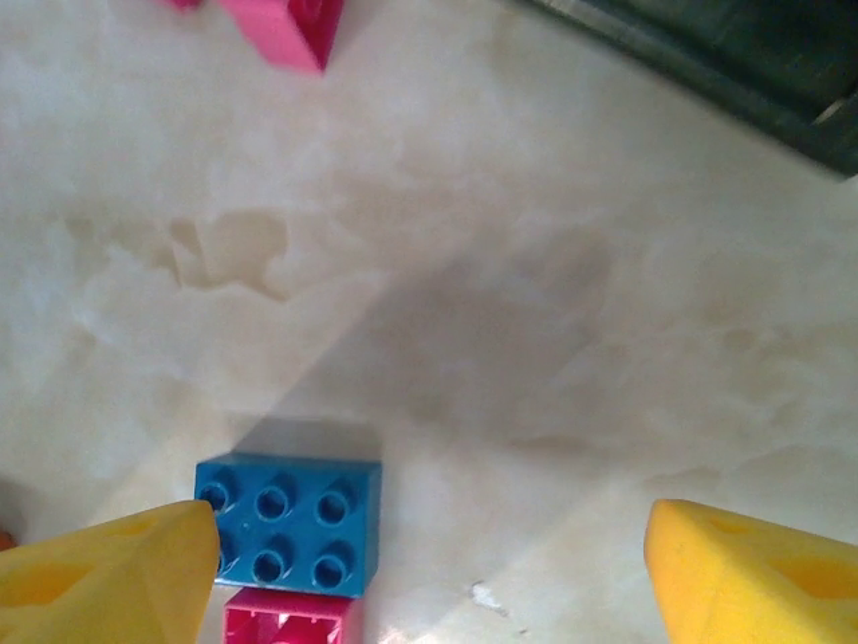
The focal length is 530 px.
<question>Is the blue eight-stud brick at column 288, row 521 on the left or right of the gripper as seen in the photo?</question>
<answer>left</answer>
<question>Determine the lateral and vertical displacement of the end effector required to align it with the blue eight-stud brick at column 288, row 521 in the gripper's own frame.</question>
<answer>left by 3.7 cm, then down by 3.2 cm</answer>
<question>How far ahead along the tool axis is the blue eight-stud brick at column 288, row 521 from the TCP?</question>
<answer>3.3 cm</answer>
